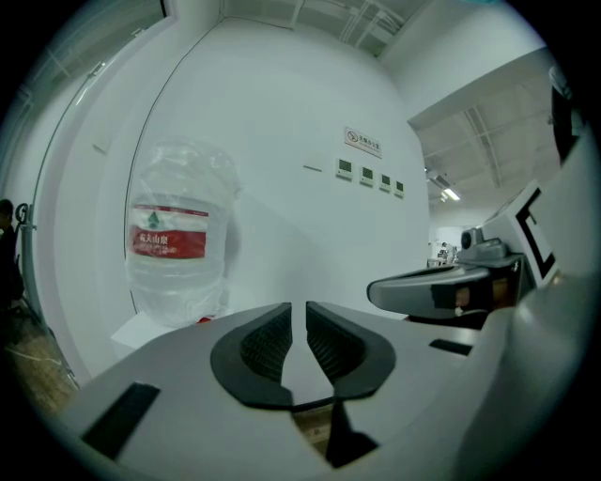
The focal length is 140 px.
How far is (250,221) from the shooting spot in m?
0.469

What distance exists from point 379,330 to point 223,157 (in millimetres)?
366

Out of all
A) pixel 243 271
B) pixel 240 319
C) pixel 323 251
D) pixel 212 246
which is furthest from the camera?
pixel 323 251

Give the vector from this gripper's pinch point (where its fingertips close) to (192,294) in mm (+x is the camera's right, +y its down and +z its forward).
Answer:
(-241, 68, 140)

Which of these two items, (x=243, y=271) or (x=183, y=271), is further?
(x=243, y=271)

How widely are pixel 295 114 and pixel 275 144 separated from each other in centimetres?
19.6

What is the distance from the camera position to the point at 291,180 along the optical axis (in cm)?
50.9

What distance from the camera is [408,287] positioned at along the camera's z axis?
0.311 feet

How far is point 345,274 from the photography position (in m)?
0.581

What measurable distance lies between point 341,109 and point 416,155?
65.5 centimetres

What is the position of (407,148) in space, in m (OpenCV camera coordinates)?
(0.721, -0.606, 0.730)

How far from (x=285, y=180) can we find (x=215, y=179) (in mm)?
291

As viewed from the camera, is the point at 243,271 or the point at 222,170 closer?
the point at 222,170

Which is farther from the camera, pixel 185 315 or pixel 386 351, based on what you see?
pixel 185 315

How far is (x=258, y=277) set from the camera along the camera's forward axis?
48.0cm

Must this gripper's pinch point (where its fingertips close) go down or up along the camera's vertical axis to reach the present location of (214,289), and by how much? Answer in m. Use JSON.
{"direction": "down", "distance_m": 0.070}

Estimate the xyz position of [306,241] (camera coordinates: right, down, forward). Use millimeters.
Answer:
(23, 13, 529)

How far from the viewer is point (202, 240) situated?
0.258 m

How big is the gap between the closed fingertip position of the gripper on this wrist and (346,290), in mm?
541

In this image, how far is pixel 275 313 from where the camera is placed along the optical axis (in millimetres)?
92

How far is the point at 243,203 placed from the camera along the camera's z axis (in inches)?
18.16

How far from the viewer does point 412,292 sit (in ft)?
0.304

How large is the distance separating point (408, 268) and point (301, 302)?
0.665 m

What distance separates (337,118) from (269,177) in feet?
1.571

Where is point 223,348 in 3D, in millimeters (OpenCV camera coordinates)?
(-35, 51, 51)

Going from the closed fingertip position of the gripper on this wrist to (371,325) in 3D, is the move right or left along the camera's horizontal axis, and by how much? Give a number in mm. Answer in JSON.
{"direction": "right", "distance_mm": 33}

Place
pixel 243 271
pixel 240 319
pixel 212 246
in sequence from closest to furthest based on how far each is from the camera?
pixel 240 319 → pixel 212 246 → pixel 243 271
